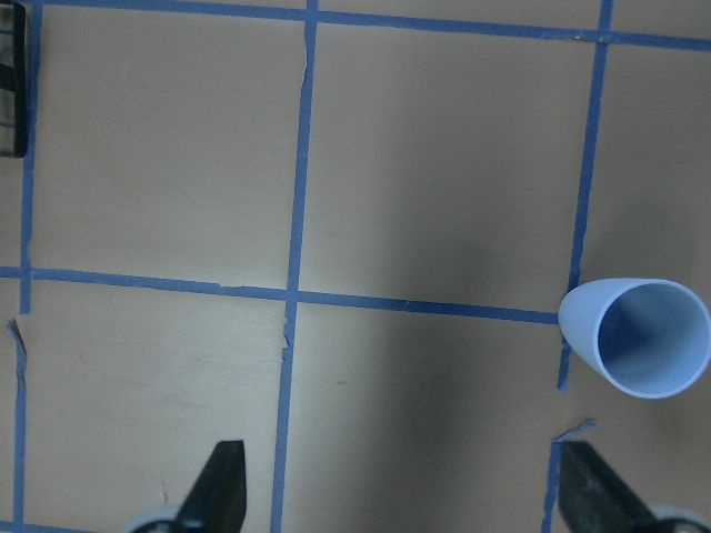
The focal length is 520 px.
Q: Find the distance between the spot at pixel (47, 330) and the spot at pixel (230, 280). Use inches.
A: 6.8 inches.
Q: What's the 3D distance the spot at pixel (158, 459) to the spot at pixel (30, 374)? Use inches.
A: 5.4 inches.
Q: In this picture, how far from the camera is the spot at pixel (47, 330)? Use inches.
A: 18.1 inches.
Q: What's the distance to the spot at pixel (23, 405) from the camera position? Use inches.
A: 18.3 inches.
